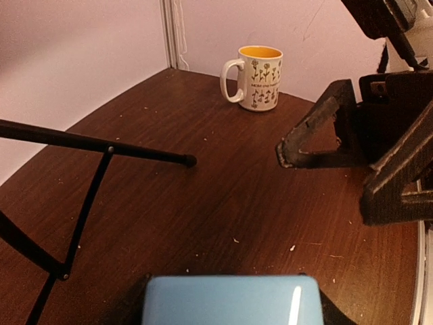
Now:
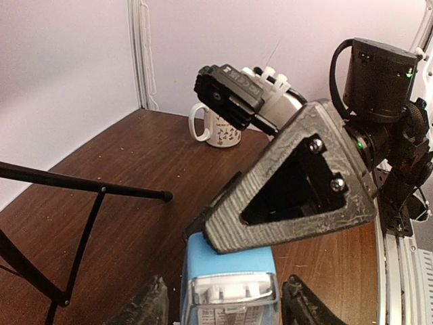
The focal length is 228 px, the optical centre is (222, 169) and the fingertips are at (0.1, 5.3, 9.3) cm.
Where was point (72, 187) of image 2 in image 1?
[81, 147]
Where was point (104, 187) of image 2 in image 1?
[112, 147]
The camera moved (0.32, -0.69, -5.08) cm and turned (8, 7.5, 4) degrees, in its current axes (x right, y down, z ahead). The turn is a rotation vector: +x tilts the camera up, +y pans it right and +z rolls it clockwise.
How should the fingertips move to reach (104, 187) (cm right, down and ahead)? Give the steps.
Same point in image 1: (112, 147)
Lens distortion: too large to triangulate
Depth by eye ≈ 23.9 cm
Right of the camera ≈ -13.6 cm
Down from the camera ≈ 2.1 cm
Offset = (right, down, depth) - fingertips = (-13.6, 2.1, 23.9) - (0.1, 5.3, 9.3) = (-13.7, -3.2, 14.6) cm
Between the fingers? no
